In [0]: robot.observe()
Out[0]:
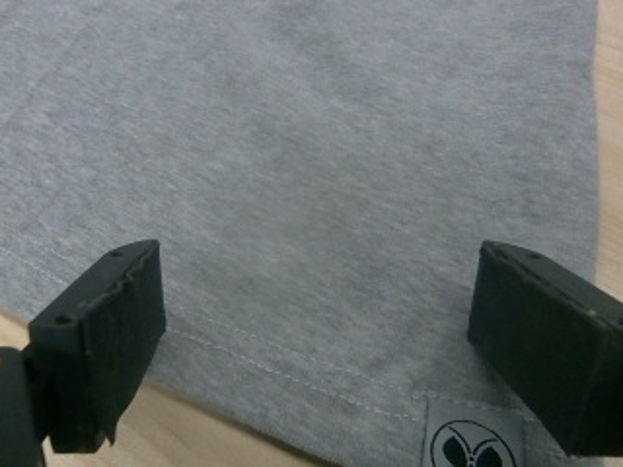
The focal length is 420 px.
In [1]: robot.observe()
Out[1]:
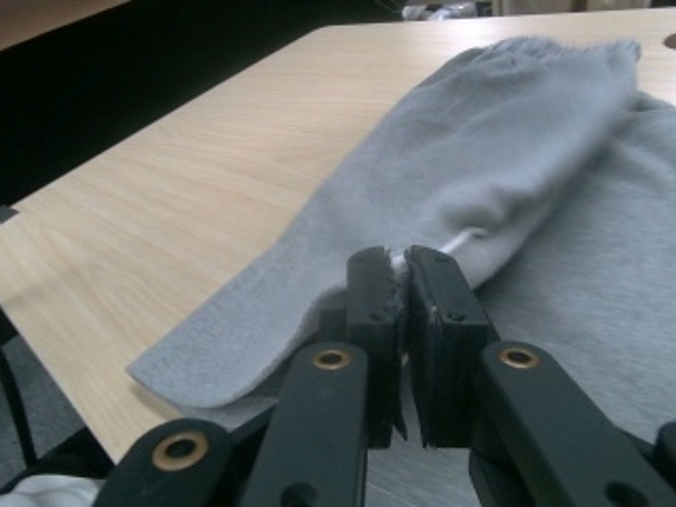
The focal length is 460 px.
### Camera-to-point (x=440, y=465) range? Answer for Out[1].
Approximately 18.6 cm.

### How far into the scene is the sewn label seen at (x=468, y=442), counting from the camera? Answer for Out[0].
Approximately 10.3 cm.

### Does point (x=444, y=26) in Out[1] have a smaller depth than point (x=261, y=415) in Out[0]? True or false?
False.

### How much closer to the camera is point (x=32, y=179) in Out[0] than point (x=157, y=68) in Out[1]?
84.2 cm.

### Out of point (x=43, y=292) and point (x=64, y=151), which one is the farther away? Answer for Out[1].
Point (x=64, y=151).

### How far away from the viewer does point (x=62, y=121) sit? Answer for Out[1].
Approximately 94.7 cm.

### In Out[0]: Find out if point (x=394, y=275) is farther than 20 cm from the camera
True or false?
False.

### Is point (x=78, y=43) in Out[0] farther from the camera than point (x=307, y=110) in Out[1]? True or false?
False.

